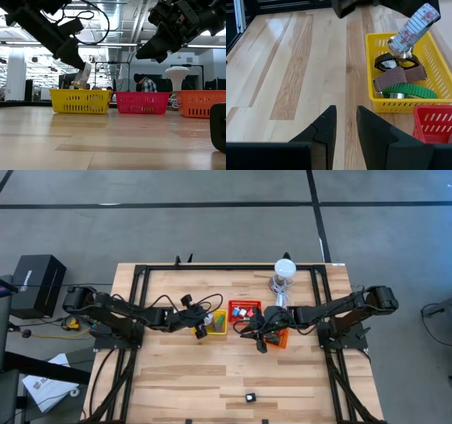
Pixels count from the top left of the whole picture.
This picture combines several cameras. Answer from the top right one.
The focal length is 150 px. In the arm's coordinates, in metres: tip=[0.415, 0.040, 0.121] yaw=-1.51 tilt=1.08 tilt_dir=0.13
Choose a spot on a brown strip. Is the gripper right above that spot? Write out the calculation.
Brown strip: pixel (395, 77)
Going straight down, the gripper lands at: (352, 162)
Offset right in the image ~ 0.068 m
Offset up in the image ~ 0.088 m
Image right, in the arm's axes = (cos(yaw), sin(yaw)) = (cos(-1.51), sin(-1.51)) = (0.061, -0.998)
Image up, in the arm's axes = (-sin(yaw), cos(yaw)) = (0.998, 0.061)
Move = offset right * image right + offset up * image up = 0.068 * (0.061, -0.998) + 0.088 * (0.998, 0.061) = (0.092, -0.062) m
New position = tip + move = (0.415, 0.040) + (0.092, -0.062) = (0.507, -0.022) m
Length of the move = sqrt(0.092**2 + (-0.062)**2) = 0.111 m
Lined up (within 0.02 m)? 0.111 >= 0.02, so no
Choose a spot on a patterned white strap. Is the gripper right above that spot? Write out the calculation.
Patterned white strap: pixel (415, 28)
Going straight down, the gripper lands at: (352, 162)
Offset right in the image ~ 0.087 m
Offset up in the image ~ 0.114 m
Image right, in the arm's axes = (cos(yaw), sin(yaw)) = (cos(-1.51), sin(-1.51)) = (0.061, -0.998)
Image up, in the arm's axes = (-sin(yaw), cos(yaw)) = (0.998, 0.061)
Move = offset right * image right + offset up * image up = 0.087 * (0.061, -0.998) + 0.114 * (0.998, 0.061) = (0.119, -0.080) m
New position = tip + move = (0.415, 0.040) + (0.119, -0.080) = (0.534, -0.040) m
Length of the move = sqrt(0.119**2 + (-0.080)**2) = 0.143 m
Lined up (within 0.02 m)? 0.143 >= 0.02, so no
